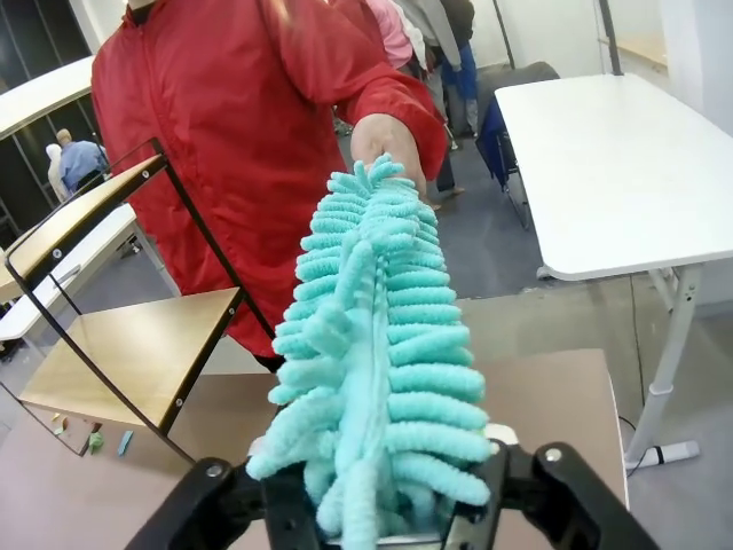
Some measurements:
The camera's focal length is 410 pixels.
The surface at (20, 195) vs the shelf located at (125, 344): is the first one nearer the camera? No.
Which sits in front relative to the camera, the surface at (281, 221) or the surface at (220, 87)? Going with the surface at (220, 87).
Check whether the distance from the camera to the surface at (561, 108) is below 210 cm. Yes.
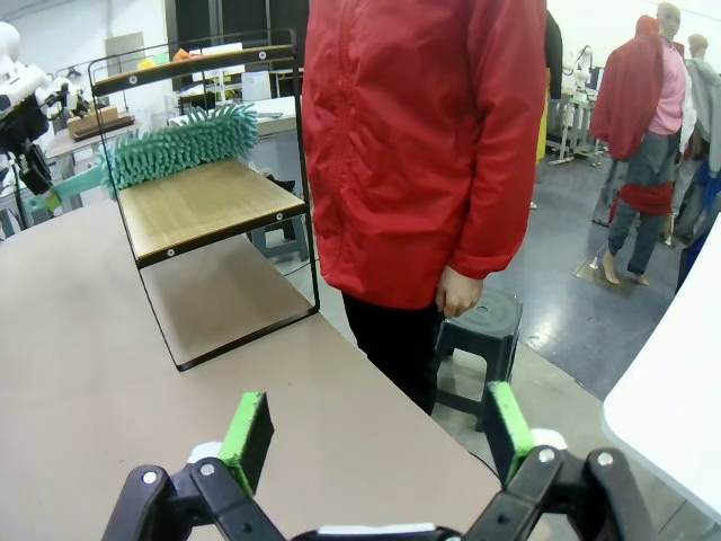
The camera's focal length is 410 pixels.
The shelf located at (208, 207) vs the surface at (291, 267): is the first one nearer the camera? Yes.
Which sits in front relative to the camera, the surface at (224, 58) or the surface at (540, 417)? Going with the surface at (224, 58).
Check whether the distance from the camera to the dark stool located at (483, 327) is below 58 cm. No.
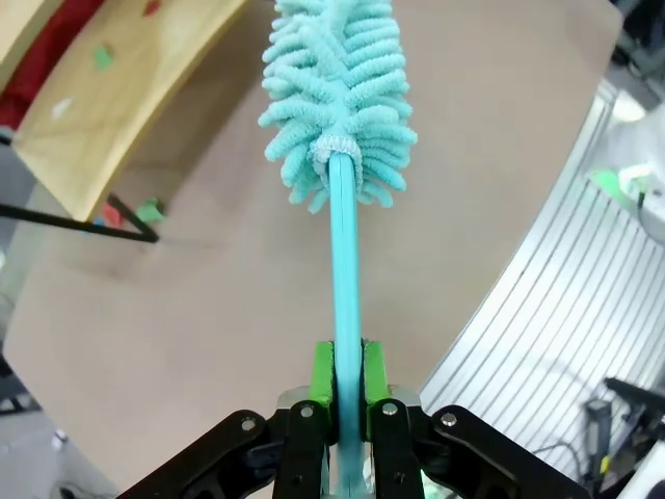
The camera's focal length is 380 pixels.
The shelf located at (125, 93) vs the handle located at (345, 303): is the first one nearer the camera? No.
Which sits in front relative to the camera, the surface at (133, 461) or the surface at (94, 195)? Going with the surface at (94, 195).
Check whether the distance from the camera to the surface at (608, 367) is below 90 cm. Yes.
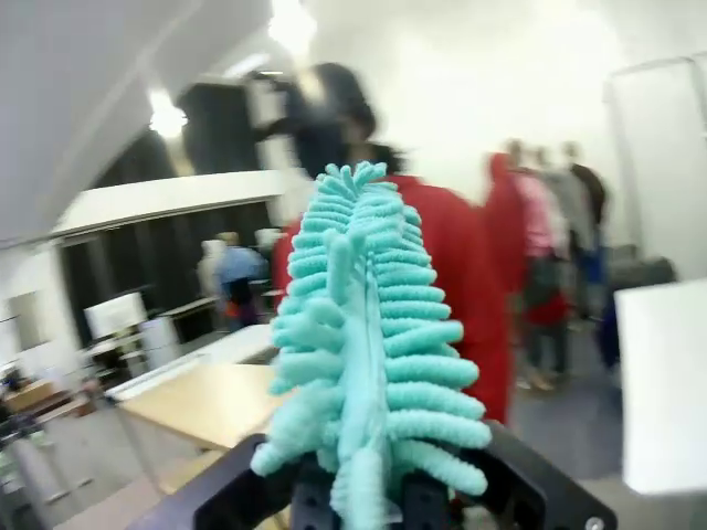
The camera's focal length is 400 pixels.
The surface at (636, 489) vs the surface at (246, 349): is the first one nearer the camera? Yes.
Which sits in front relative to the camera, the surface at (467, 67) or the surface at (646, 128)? Going with the surface at (646, 128).
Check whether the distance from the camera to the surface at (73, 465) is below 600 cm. Yes.
